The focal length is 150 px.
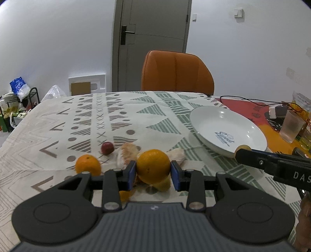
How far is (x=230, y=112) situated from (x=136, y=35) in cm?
148.8

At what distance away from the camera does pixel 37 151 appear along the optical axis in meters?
0.22

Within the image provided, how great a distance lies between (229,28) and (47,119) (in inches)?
53.79

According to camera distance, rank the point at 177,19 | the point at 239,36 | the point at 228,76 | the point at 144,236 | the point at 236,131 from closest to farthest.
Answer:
the point at 144,236
the point at 236,131
the point at 239,36
the point at 228,76
the point at 177,19

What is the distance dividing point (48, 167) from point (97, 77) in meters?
1.54

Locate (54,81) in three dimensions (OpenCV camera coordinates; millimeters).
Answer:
(-1205, -583, 1365)

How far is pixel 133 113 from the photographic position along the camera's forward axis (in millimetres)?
386

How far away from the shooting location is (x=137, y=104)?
434 mm

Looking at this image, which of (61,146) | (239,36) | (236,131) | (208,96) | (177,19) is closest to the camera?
(61,146)

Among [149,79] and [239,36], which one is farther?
[239,36]

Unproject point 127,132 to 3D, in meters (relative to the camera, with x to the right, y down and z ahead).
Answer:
(-0.057, 0.007, 0.306)

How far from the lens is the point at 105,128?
0.987 feet

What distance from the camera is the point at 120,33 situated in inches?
51.70

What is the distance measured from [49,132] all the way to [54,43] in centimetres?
157.0

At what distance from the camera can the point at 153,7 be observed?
1.22 meters

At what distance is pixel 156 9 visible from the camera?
4.090ft

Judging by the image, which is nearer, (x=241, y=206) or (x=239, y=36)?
(x=241, y=206)

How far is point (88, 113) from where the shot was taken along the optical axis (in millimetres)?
369

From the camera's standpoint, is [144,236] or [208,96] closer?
[144,236]

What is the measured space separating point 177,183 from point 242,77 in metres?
1.12

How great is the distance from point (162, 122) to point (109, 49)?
4.788ft

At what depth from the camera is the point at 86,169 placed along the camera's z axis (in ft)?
0.61

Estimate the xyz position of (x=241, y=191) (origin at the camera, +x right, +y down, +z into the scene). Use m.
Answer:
(0.048, 0.034, 0.064)
